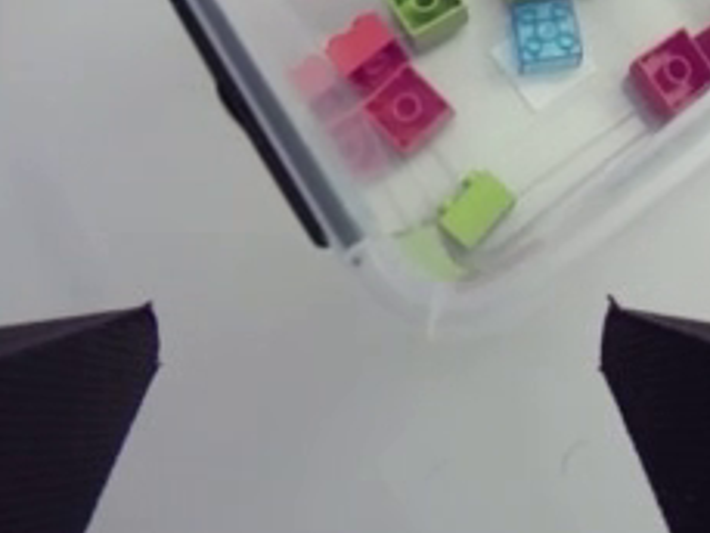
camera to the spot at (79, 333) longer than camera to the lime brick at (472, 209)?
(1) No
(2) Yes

1

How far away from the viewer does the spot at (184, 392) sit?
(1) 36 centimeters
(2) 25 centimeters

1

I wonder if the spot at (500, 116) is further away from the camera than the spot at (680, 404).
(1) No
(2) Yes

2

